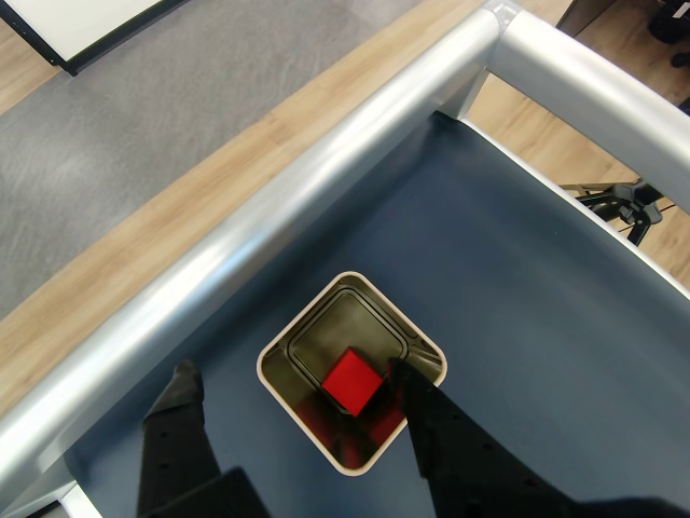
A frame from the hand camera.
The camera sees pixel (606, 289) at a depth of 201 mm.
Pixel (537, 200) is at a depth of 212 mm.
Taking depth into account, pixel (537, 200) and pixel (636, 350) are 134 mm apart.
The camera sees pixel (341, 254) at a depth of 206 mm.
Along the camera's viewing axis, pixel (399, 189) is 211 mm out.
Between pixel (480, 308) and pixel (606, 289), the distance is 98 mm.
The range from the camera to pixel (480, 308) is 202 mm.
The camera sees pixel (533, 237) at a depth of 208 mm.
